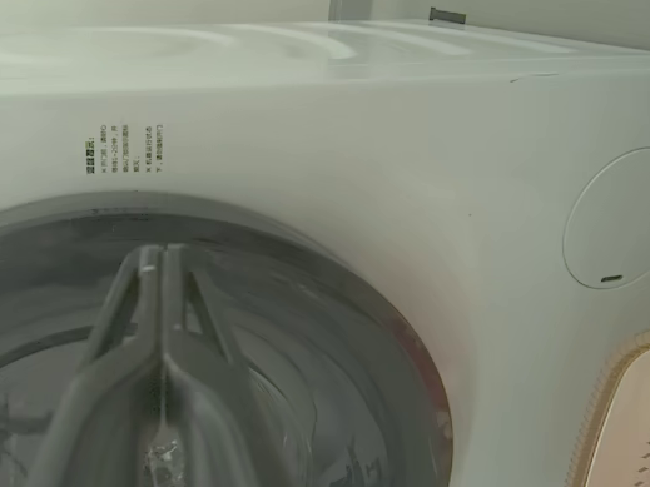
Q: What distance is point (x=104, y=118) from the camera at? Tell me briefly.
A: The camera is separated from point (x=104, y=118) by 0.335 m.
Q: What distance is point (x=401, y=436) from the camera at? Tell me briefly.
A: The camera is separated from point (x=401, y=436) by 0.463 m.
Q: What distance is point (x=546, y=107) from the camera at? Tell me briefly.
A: The camera is separated from point (x=546, y=107) by 0.436 m.
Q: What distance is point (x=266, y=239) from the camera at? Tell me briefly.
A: The camera is separated from point (x=266, y=239) by 0.375 m.
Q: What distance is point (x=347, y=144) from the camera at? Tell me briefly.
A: The camera is separated from point (x=347, y=144) by 0.395 m.
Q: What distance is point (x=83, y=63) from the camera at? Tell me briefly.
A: The camera is separated from point (x=83, y=63) by 0.397 m.
